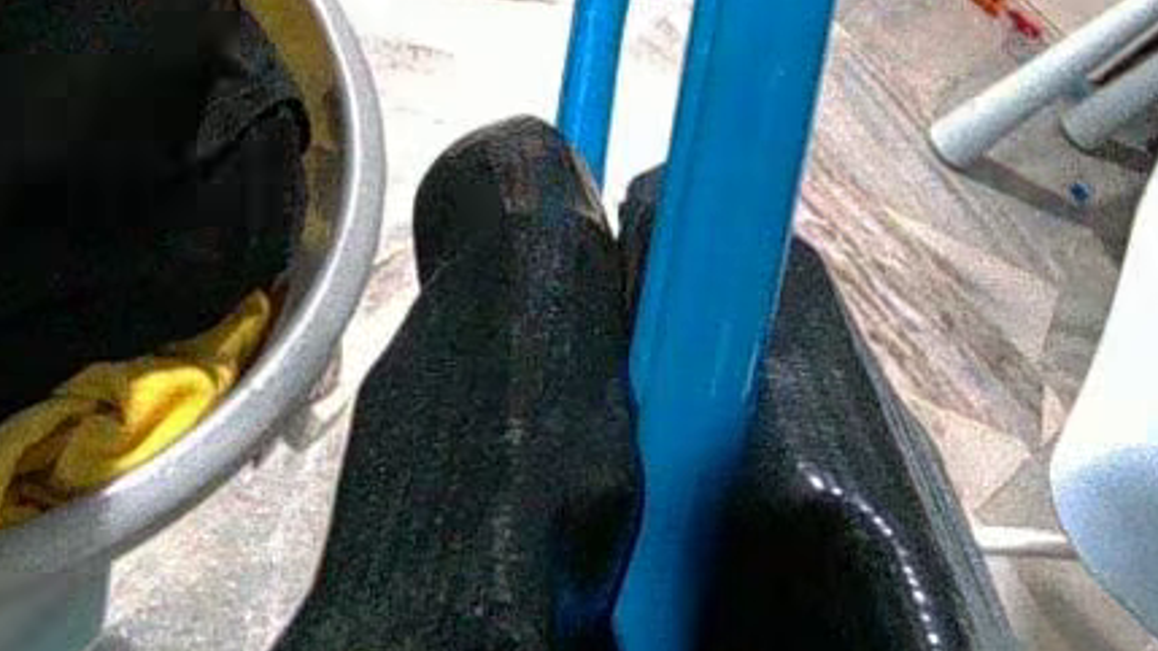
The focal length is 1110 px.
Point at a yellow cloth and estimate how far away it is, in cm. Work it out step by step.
Location: (112, 414)
Edges: (61, 388), (111, 480)
Size in the image = √((111 - 61)² + (480 - 388)²) = 105 px
Actual size ≈ 2.4 cm
Distance from the camera = focal length · actual size / size in the image = 1110 · 2.4 / 105 = 25.4 cm
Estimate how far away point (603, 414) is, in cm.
6.2
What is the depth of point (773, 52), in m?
0.061
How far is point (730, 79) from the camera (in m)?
0.061
